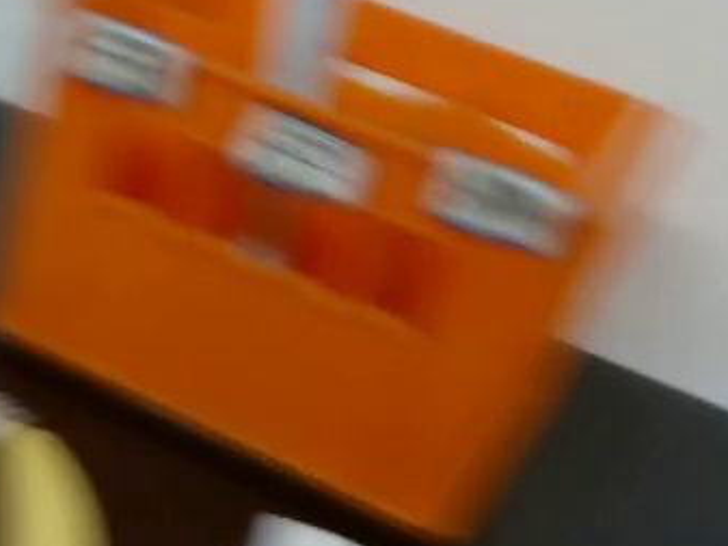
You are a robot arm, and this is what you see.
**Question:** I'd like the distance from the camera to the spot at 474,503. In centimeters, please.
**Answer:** About 48.1 cm.

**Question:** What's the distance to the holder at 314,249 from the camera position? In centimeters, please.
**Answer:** About 43.8 cm.

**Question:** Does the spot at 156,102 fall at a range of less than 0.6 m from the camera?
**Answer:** Yes.

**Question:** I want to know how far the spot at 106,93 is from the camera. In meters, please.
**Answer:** About 0.425 m.

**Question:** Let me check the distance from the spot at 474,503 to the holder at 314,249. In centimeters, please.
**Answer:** About 11.7 cm.

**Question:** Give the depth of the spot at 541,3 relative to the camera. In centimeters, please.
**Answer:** About 58.1 cm.

